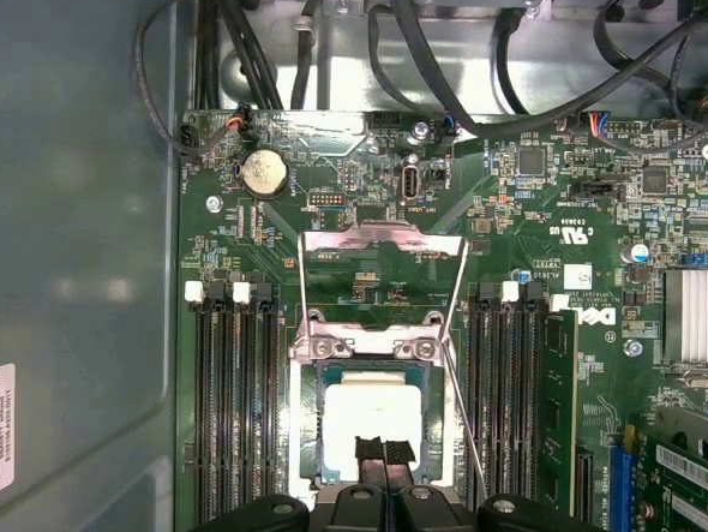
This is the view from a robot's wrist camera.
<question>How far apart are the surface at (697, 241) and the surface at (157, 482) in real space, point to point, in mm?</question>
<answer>273mm</answer>
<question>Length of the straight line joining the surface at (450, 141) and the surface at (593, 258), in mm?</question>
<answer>87mm</answer>
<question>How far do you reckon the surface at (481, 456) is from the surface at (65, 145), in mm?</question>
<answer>206mm</answer>
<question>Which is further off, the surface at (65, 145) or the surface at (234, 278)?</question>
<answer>the surface at (234, 278)</answer>
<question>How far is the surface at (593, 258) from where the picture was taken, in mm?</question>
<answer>221mm</answer>
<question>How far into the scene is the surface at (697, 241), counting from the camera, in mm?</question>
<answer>221mm</answer>
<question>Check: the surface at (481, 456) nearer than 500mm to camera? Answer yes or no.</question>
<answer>yes</answer>
